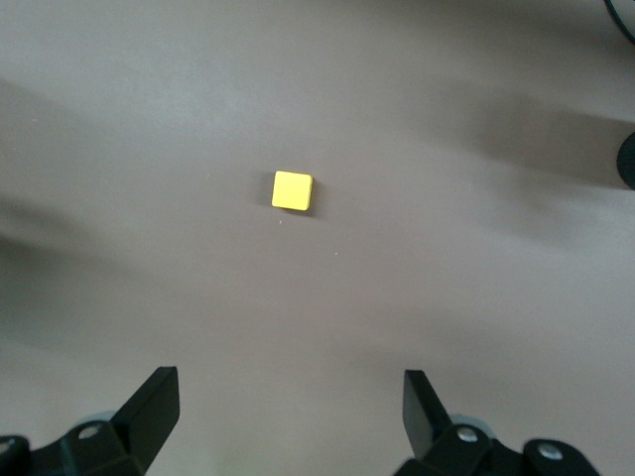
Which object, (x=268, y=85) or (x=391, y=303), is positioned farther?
(x=391, y=303)

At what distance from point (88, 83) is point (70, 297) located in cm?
33.6

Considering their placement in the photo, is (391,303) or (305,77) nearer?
(305,77)

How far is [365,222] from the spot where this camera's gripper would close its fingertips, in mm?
440

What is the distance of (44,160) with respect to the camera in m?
0.590

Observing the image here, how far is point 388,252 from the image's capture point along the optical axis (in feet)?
1.945

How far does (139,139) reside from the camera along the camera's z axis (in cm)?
58.1

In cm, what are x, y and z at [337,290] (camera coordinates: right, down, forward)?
(2.8, 7.9, 60.3)

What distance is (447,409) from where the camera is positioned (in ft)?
2.045

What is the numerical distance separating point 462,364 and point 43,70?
0.790m

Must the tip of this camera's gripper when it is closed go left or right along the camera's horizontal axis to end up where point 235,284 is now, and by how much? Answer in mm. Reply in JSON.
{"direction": "left", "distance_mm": 122}

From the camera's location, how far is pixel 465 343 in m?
0.608

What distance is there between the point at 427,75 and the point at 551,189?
25.2 centimetres

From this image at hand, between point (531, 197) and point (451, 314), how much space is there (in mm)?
214

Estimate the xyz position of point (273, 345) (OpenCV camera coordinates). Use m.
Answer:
(-0.075, 0.171, 0.619)

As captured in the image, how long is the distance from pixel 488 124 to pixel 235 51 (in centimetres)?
38.7

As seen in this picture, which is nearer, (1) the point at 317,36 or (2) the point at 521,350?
(1) the point at 317,36

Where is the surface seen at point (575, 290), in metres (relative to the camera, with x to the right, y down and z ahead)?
(0.398, 0.079, 0.591)

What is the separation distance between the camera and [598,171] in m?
0.566

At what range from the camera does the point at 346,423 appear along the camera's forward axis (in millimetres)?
633

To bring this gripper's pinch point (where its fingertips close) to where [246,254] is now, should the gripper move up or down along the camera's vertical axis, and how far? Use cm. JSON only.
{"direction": "up", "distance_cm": 3.7}

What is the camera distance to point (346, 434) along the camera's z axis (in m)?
0.636

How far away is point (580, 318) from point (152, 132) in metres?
0.724

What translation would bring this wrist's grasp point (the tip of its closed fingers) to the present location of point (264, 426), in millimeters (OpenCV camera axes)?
(-82, 254, 475)

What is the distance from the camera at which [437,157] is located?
571 mm
